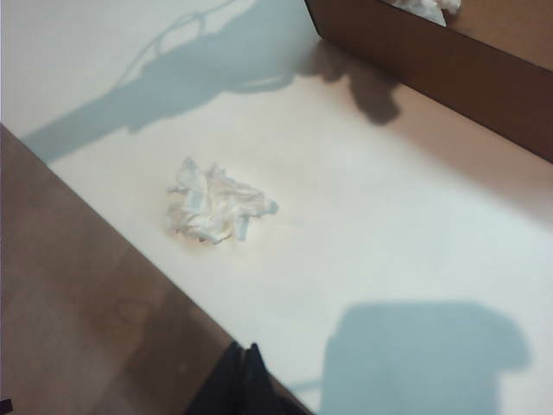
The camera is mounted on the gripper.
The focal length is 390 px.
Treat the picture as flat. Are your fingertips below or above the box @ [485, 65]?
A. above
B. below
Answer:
B.
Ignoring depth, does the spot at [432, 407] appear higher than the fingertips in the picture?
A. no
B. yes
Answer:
A.
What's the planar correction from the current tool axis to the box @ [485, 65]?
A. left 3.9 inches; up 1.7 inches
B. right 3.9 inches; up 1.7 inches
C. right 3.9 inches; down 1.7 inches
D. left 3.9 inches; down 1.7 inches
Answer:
B.
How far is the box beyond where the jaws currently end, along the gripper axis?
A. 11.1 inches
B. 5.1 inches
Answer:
B.
